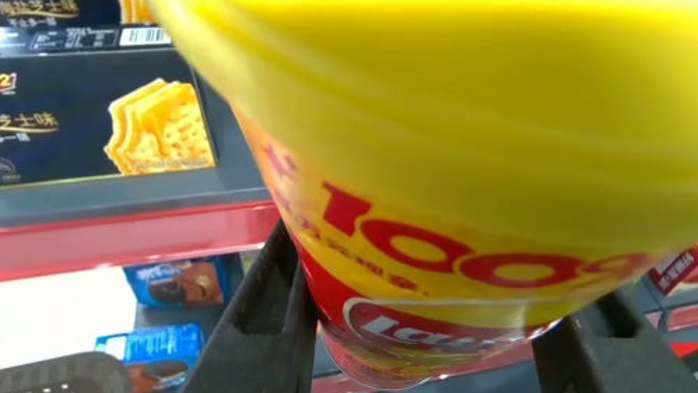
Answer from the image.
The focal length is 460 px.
closest to lens, the surface at column 225, row 132 or the surface at column 258, row 378:
surface at column 258, row 378
the surface at column 127, row 334 distance from viewpoint (inches):
22.8
range to the surface at column 39, row 196 (inches):
13.2
lens-to-surface at column 116, row 304 distance (inches):
27.4
farther one between the surface at column 572, row 358 and the surface at column 193, row 232:
surface at column 193, row 232
